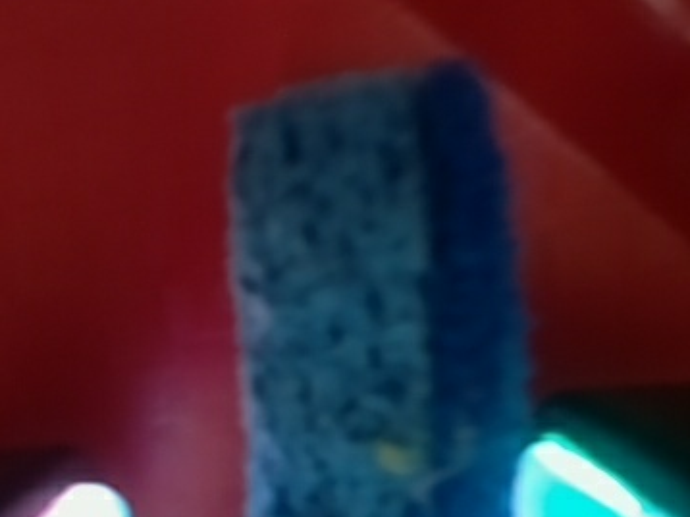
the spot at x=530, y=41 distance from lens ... 66 mm
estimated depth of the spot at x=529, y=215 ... 69 mm
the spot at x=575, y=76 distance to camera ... 66 mm
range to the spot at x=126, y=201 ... 68 mm
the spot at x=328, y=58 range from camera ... 68 mm
